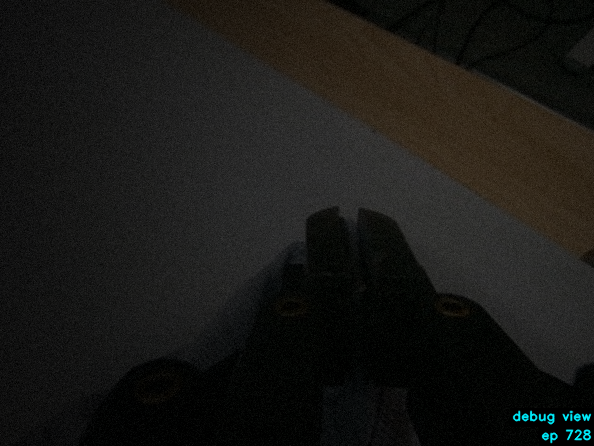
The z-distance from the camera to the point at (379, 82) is 28 centimeters.
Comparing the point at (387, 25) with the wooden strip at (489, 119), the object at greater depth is the point at (387, 25).
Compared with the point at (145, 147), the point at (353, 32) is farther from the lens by 6 centimeters.
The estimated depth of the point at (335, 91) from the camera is 28 centimeters.
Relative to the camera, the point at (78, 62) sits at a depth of 30 centimeters.
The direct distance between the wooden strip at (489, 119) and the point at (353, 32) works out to 13 centimeters.
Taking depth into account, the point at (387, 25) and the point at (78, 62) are 115 centimeters apart.
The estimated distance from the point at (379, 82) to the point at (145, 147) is 16 centimeters.
